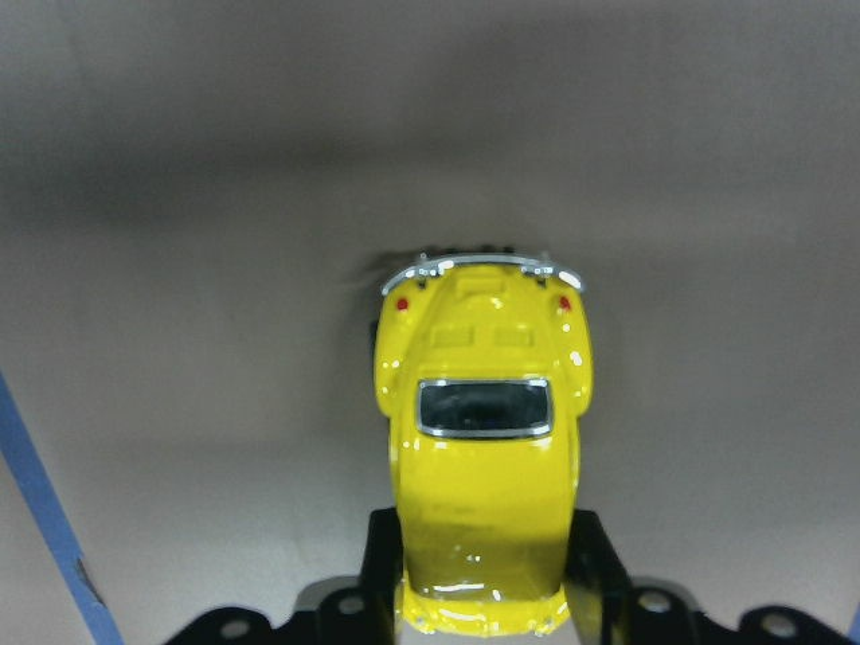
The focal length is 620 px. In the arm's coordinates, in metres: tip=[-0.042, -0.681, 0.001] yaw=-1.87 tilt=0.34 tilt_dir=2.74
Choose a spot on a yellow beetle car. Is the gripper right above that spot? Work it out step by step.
Yellow beetle car: pixel (481, 356)
Spot straight below the gripper: (482, 548)
Gap right in the image ≈ 0.000 m
Gap up in the image ≈ 0.063 m
Image right, in the arm's axes = (cos(yaw), sin(yaw)) = (cos(-1.87), sin(-1.87)) = (-0.295, -0.956)
Image up, in the arm's axes = (-sin(yaw), cos(yaw)) = (0.956, -0.295)
Move = gap right * image right + gap up * image up = 0.000 * (-0.295, -0.956) + 0.063 * (0.956, -0.295) = (0.060, -0.019) m
Goal = tip + move = (-0.042, -0.681) + (0.060, -0.019) = (0.018, -0.700) m
Length of the move = sqrt(0.060^2 + (-0.019)^2) = 0.063 m
Lined up (within 0.02 m)? 0.063 >= 0.02, so no
